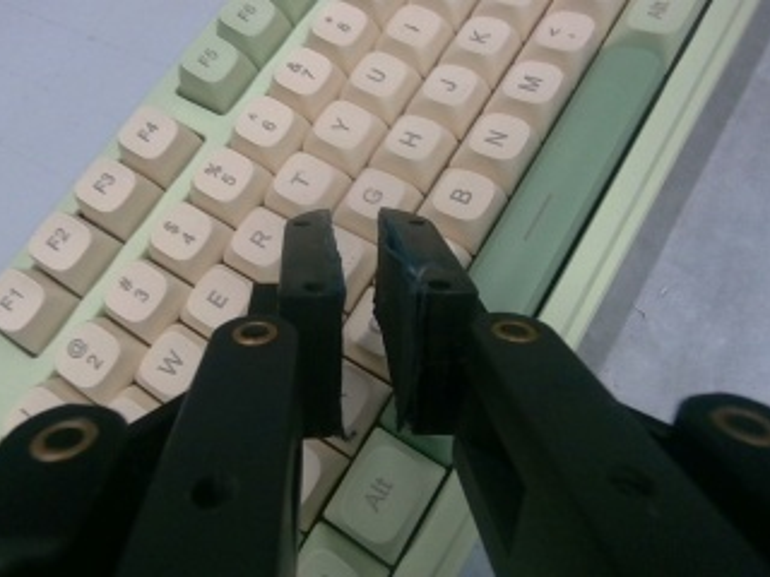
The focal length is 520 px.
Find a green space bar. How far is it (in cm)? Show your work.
Location: (530, 241)
Edges: (534, 159), (600, 196)
Apparent size = √((600 − 534)² + (196 − 159)²) = 76 px
True size ≈ 1.8 cm
Distance from the camera = focal length × true size / apparent size = 520 × 1.8 / 76 = 12.3 cm
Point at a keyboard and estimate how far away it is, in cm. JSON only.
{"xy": [492, 114], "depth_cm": 13.8}
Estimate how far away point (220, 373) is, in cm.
6.9
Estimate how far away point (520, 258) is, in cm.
11.9
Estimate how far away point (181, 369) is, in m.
0.124
